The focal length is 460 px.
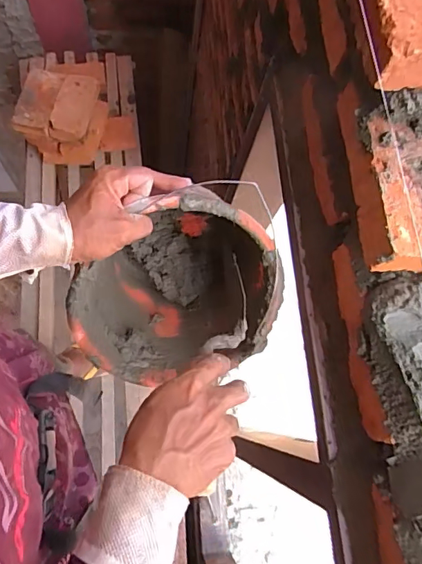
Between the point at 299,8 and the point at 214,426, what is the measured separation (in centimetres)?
52.9

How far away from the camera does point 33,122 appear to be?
4.311ft

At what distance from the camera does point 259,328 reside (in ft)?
1.708

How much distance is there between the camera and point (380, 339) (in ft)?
1.474

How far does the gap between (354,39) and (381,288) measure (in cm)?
24.2

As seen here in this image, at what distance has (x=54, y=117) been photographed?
1.316m

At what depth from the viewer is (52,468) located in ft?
1.343

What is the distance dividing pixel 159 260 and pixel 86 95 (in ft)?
3.145

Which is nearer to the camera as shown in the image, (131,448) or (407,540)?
(131,448)

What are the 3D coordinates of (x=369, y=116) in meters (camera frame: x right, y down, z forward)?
(0.150, -0.159, 0.436)

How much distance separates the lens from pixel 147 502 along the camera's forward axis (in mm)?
345

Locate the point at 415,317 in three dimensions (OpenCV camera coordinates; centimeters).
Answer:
(19.1, 3.1, 45.2)

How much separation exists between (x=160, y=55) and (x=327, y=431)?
1.949 metres

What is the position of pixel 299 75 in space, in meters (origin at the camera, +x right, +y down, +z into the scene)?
(0.115, -0.270, 0.585)

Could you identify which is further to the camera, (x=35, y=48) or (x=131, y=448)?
(x=35, y=48)

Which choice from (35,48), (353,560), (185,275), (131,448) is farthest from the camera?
(35,48)

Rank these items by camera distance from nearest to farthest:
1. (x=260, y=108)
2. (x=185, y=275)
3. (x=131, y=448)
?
(x=131, y=448) → (x=185, y=275) → (x=260, y=108)

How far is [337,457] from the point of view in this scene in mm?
516

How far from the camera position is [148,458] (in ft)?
1.181

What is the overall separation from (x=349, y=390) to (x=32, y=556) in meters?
0.328

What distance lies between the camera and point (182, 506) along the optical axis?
35.9 centimetres

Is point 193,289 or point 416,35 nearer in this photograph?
point 416,35

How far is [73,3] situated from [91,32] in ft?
0.548
